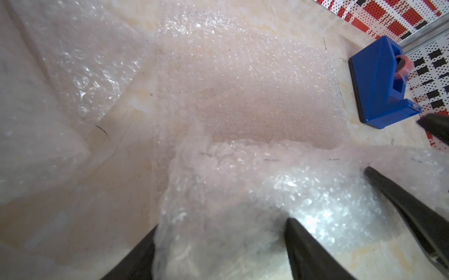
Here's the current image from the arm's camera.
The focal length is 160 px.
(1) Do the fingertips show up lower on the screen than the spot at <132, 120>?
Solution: yes
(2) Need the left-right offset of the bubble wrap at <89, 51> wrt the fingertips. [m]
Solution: left 0.093 metres
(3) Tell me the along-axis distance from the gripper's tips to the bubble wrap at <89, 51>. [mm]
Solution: approximately 58 millimetres
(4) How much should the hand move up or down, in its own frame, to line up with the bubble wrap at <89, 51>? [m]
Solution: up 0.089 metres
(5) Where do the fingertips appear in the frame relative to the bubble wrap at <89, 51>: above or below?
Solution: below
